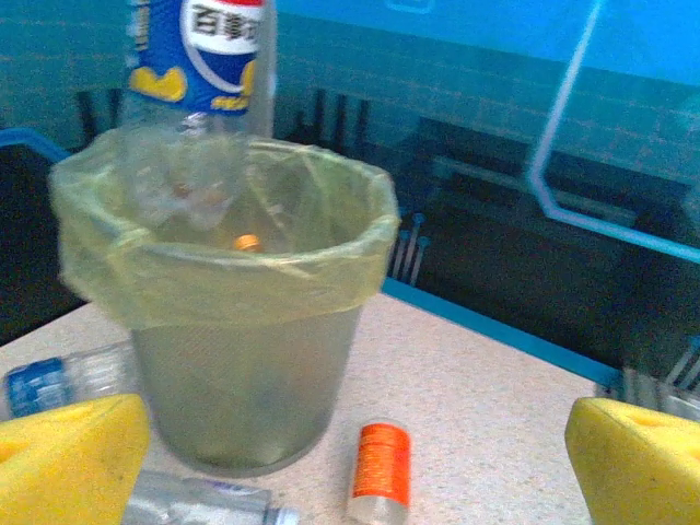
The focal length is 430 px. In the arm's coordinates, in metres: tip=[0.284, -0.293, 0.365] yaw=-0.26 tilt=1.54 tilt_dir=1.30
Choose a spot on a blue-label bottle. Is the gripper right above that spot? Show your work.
Blue-label bottle: at (202, 55)
Going straight down, the gripper lands: below the image
Error right in the image ≈ -0.074 m
Error up in the image ≈ 0.135 m
Image right, in the arm's axes = (cos(yaw), sin(yaw)) = (cos(-0.26), sin(-0.26)) = (0.966, -0.257)
Image up, in the arm's axes = (-sin(yaw), cos(yaw)) = (0.257, 0.966)
Move = error right · image right + error up · image up = -0.074 · (0.966, -0.257) + 0.135 · (0.257, 0.966) = (-0.037, 0.149) m
Goal = tip + move = (0.284, -0.293) + (-0.037, 0.149) = (0.247, -0.144) m
Length of the move = √((-0.037)² + 0.149²) = 0.154 m
Lined up (within 0.02 m)? 0.154 ≥ 0.02, so no
